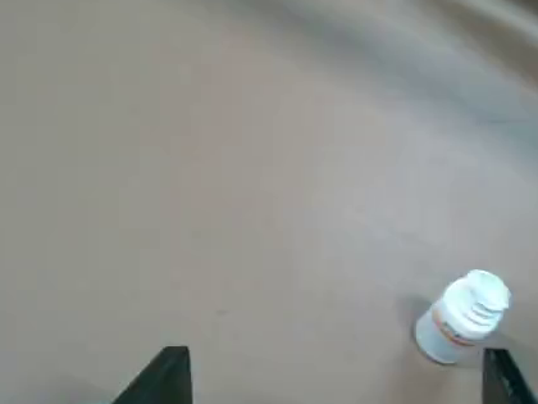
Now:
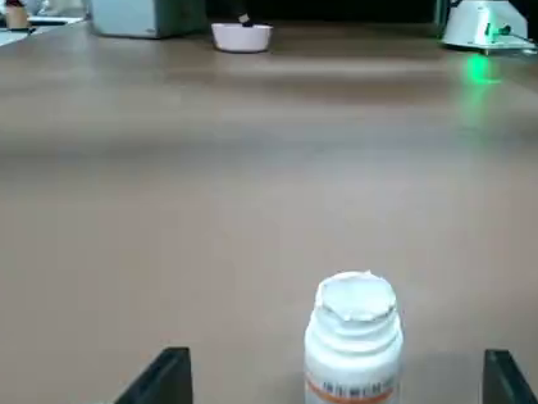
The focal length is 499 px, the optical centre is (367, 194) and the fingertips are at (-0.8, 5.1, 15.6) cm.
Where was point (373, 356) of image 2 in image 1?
[478, 326]
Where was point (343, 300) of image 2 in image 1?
[480, 290]
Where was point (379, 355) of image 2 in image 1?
[481, 327]
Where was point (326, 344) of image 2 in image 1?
[458, 305]
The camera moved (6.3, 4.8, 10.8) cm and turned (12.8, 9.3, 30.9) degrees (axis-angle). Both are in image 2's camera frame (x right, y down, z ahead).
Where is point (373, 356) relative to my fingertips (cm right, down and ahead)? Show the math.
In image 1: (478, 326)
Lens distortion: small
With the camera's turn undone = (478, 326) rotated by (-12.8, -9.3, -30.9) degrees = (487, 382)
Shift in x = 487 - 373 = 114 px
Pixels from centre = 487 - 367 = 120 px
Depth = (focal length * move right - pixels from centre * move ahead) / shift = (499 * 6.3 - 120 * 10.8) / 114 = (3143.7 - 1296) / 114 = 1847.7 / 114 = 16.2 cm
Right of the camera = (x - centre x) * depth / focal length = (373 - 367) * 16.2 / 499 = 0.2 cm
Down from the camera = (y - centre y) * depth / focal length = (356 - 194) * 16.2 / 499 = 5.3 cm
Offset = (right, down, depth) - fingertips = (0.2, 5.3, 16.2) - (-0.8, 5.1, 15.6) = (1.0, 0.2, 0.6) cm
Between the fingers? yes
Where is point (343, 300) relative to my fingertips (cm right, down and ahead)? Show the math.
In image 1: (480, 290)
Lens distortion: small
With the camera's turn undone = (480, 290) rotated by (-12.8, -9.3, -30.9) degrees = (468, 348)
Shift in x = 468 - 343 = 125 px
Pixels from centre = 468 - 367 = 101 px
Depth = (focal length * move right - pixels from centre * move ahead) / shift = (499 * 6.3 - 101 * 10.8) / 125 = (3143.7 - 1090.8) / 125 = 2052.9 / 125 = 16.4 cm
Right of the camera = (x - centre x) * depth / focal length = (343 - 367) * 16.4 / 499 = -0.8 cm
Down from the camera = (y - centre y) * depth / focal length = (300 - 194) * 16.4 / 499 = 3.5 cm
Offset = (right, down, depth) - fingertips = (-0.8, 3.5, 16.4) - (-0.8, 5.1, 15.6) = (0.0, -1.6, 0.8) cm
Between the fingers? maybe
